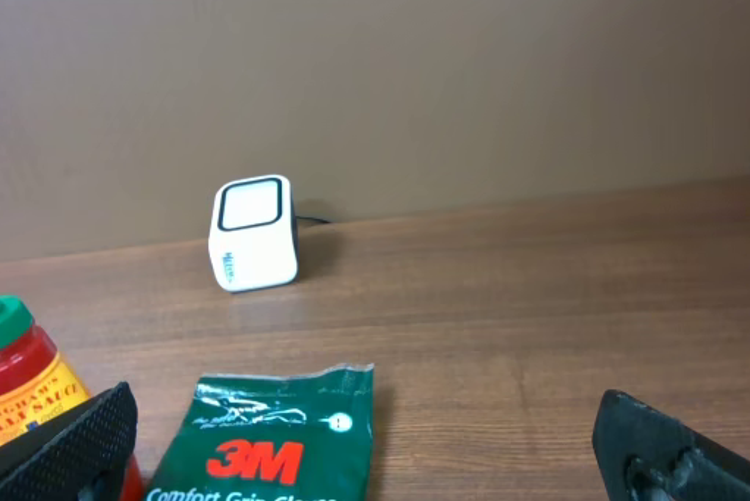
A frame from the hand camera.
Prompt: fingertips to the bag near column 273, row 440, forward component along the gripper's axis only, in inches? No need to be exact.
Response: approx. 6 in

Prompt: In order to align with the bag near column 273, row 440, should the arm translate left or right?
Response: left

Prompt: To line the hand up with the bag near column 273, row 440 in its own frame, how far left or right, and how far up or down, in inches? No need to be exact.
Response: 2 in left, 7 in down

